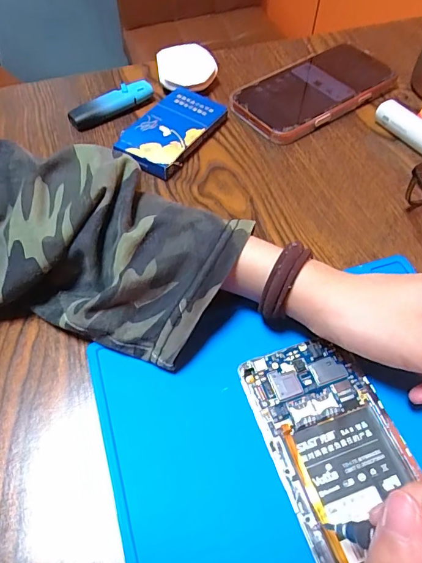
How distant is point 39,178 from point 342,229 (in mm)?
217

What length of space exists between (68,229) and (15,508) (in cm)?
15.1

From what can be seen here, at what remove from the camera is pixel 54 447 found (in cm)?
23.3

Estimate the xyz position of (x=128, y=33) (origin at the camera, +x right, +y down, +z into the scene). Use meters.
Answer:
(-0.237, -0.713, 1.194)

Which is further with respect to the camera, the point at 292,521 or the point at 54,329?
the point at 54,329

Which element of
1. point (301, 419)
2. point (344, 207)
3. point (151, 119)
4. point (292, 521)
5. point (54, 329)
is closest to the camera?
point (292, 521)

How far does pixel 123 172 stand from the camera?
9.94 inches

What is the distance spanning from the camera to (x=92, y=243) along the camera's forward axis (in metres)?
0.244

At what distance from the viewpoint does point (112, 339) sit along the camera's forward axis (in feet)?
0.810

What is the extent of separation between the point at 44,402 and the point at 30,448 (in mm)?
26

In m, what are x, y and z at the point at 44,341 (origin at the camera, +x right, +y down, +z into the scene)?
(-0.106, 0.038, 0.265)

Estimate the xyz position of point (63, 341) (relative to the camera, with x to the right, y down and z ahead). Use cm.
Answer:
(-9.4, 3.9, 26.5)

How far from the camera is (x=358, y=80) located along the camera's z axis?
1.389 ft

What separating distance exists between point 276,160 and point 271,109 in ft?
0.237

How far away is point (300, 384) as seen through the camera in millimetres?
241

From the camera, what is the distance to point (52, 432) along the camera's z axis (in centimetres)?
23.6

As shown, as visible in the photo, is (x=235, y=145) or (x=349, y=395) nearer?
(x=349, y=395)

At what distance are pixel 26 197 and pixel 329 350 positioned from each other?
0.203 meters

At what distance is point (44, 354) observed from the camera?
261mm

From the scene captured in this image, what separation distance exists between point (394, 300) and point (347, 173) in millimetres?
174

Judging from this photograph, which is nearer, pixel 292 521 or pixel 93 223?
pixel 292 521

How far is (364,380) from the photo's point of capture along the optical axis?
0.243 meters

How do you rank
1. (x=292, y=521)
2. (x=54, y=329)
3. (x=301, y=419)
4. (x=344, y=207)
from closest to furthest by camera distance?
(x=292, y=521), (x=301, y=419), (x=54, y=329), (x=344, y=207)
